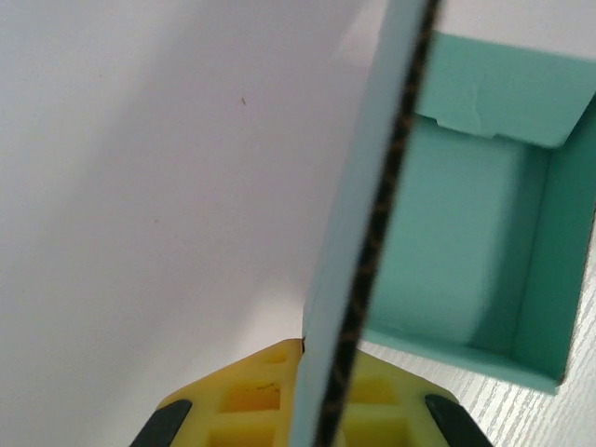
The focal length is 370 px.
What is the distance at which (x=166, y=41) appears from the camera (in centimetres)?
24.5

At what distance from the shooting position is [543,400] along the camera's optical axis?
0.187 m

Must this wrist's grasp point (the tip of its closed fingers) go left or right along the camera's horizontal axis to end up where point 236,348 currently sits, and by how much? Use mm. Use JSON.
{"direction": "left", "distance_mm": 35}

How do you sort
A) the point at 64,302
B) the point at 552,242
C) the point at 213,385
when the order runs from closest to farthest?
the point at 213,385 < the point at 552,242 < the point at 64,302

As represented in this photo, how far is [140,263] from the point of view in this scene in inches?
8.53

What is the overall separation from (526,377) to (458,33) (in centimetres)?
20.3

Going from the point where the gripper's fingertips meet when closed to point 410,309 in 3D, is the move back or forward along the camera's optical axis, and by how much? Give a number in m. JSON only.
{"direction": "forward", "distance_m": 0.103}

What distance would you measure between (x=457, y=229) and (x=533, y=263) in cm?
4.2

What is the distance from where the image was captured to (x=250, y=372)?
73mm

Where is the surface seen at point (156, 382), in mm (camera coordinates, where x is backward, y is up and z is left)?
(-203, -89, 77)

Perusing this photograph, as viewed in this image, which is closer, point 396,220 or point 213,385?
point 213,385

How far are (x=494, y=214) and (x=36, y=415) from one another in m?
0.279

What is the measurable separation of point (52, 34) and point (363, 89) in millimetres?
219

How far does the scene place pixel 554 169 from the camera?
19.6 cm

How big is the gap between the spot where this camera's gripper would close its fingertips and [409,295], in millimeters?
120

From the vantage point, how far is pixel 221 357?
0.666 ft

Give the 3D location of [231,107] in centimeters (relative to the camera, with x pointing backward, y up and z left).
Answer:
(-23.2, 7.4, 4.0)

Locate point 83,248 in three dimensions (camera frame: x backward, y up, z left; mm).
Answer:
(-221, -15, 129)

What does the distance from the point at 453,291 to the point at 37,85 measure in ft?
0.967

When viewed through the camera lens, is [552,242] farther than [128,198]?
No

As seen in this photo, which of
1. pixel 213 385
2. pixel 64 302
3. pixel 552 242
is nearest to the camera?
pixel 213 385

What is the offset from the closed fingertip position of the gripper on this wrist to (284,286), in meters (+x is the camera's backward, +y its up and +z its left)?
(-0.115, -0.001, 0.008)

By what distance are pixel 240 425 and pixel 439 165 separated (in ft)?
0.607

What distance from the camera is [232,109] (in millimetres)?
232

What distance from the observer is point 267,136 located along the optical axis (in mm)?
226

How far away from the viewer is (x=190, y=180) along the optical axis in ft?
0.736

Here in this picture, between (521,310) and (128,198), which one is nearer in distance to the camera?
(521,310)
